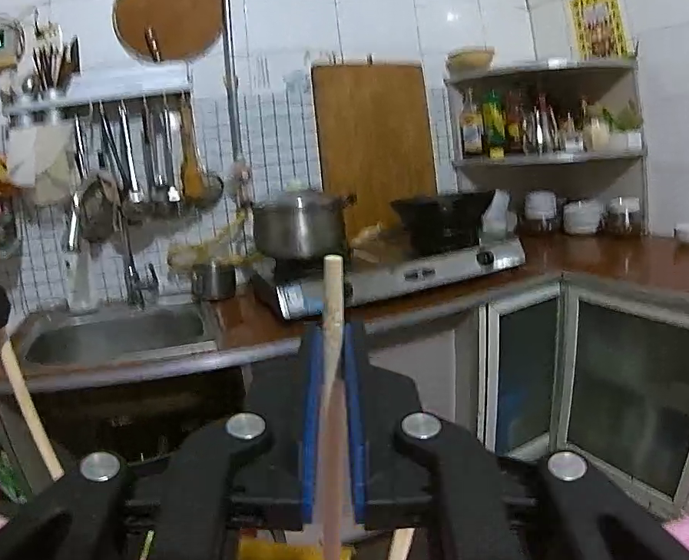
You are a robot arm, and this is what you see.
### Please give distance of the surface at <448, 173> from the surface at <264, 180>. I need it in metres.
~0.701 m

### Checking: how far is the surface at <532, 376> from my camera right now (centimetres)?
~131.3 cm

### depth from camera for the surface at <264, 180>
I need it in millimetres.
~1467 mm

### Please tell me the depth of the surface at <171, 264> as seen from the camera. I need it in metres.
~1.339 m

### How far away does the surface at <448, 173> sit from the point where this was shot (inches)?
~67.8 in

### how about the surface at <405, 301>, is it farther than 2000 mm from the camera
No

